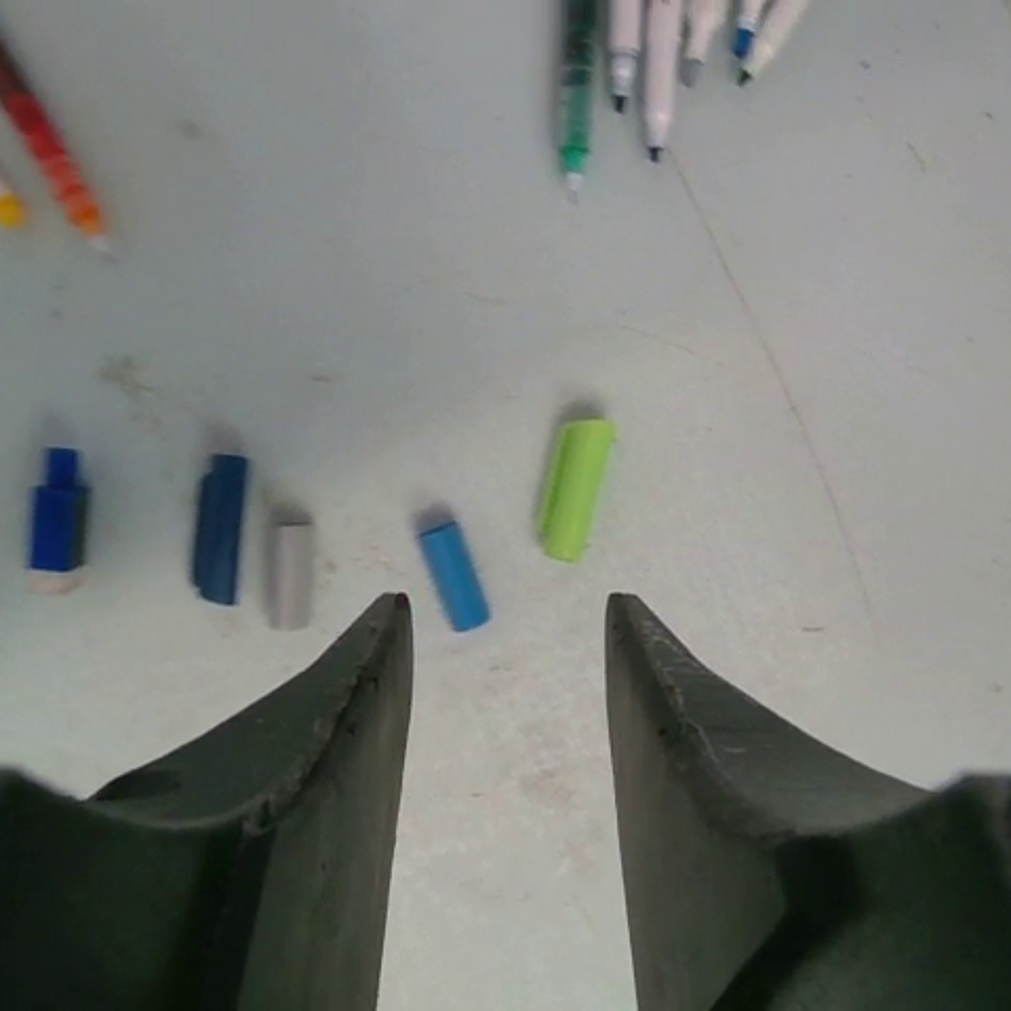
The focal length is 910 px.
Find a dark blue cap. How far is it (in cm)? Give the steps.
Pixel: (62, 496)
Opposite edges: (54, 570), (64, 449)
Apparent span = √((64 − 54)² + (570 − 449)²) = 121 px
Actual span ≈ 3.3 cm
Distance from the camera = focal length × actual span / apparent span = 910 × 3.3 / 121 = 24.8 cm
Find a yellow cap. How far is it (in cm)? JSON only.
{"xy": [7, 211], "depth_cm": 24.4}
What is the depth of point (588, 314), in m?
0.264
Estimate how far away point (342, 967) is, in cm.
8.9
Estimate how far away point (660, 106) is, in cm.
25.4
